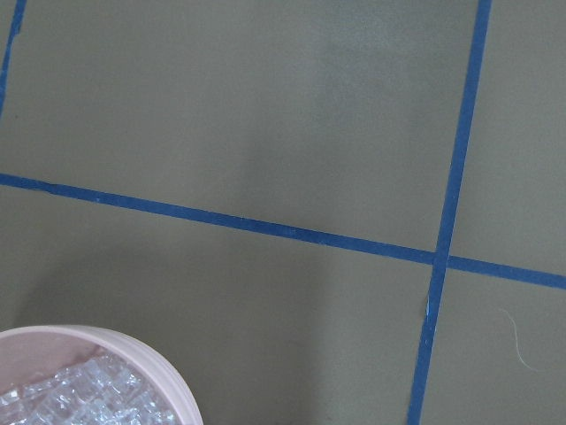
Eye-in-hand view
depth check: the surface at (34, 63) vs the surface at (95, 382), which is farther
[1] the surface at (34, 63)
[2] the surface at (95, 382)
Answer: [1]
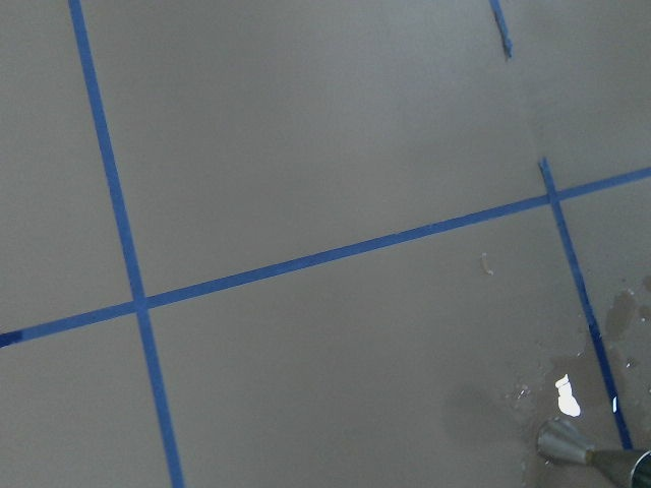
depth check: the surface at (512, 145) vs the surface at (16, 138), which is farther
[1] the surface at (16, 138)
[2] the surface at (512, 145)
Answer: [2]
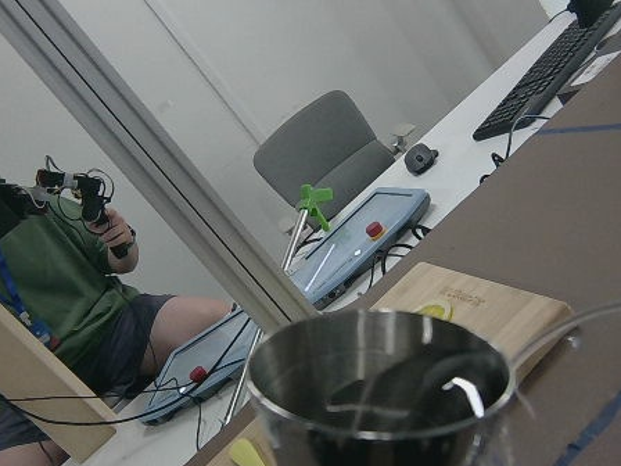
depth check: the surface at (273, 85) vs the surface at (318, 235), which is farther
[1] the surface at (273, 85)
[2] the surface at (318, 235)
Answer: [1]
